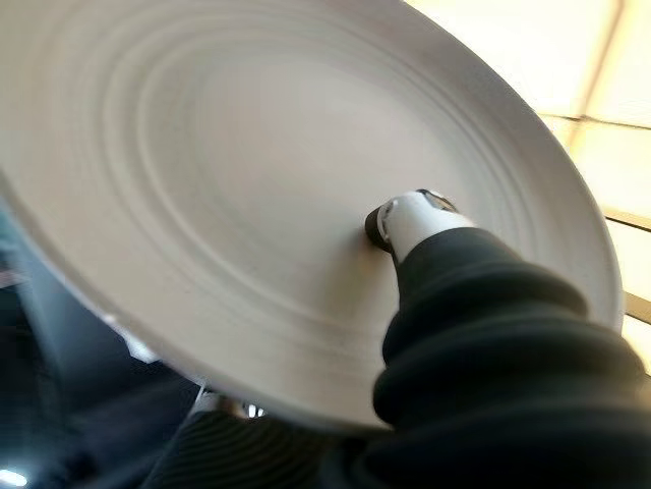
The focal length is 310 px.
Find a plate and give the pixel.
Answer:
(254, 194)

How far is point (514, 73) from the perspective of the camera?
555 mm
